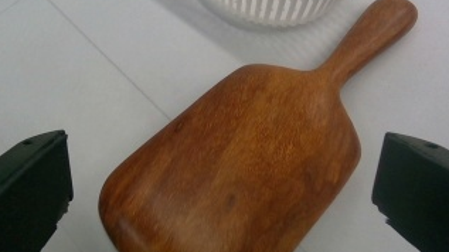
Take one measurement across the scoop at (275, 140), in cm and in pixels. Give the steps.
True size ≈ 8.1 cm
Opposite edges: (224, 79), (328, 204)
Size in pixels = sqrt((328 - 224)^2 + (204 - 79)^2) = 163 px
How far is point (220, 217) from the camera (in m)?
0.129
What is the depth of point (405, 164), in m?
0.081
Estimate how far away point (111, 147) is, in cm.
20.0
